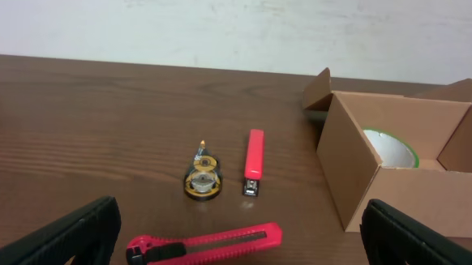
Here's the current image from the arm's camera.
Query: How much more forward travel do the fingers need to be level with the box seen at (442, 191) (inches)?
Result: about 4.5in
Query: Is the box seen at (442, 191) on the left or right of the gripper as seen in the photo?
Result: right
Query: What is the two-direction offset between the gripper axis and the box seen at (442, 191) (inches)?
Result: 7.3in to the right, 3.6in down
